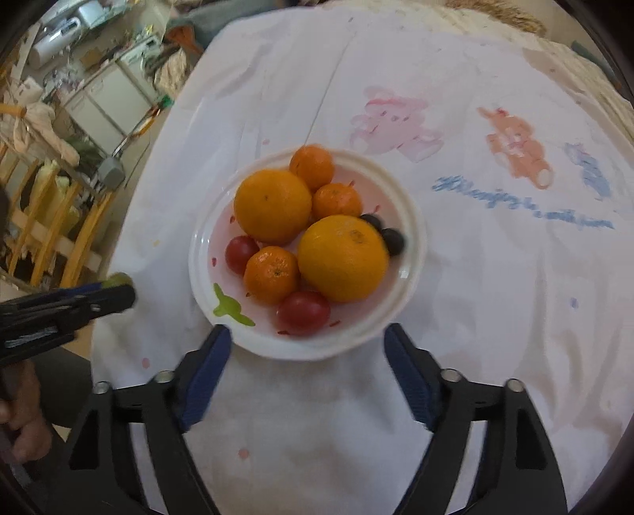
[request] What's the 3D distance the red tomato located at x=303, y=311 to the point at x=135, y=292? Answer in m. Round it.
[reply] Roughly 0.13m
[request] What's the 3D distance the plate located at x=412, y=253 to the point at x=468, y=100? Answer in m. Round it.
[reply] Roughly 0.28m
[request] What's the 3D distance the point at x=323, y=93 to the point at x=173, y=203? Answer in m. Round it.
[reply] Roughly 0.25m
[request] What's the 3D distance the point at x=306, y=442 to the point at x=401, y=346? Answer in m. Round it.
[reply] Roughly 0.11m
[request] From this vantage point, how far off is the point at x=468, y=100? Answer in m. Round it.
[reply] Roughly 0.23m
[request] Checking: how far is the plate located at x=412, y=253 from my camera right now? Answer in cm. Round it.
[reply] Roughly 17cm
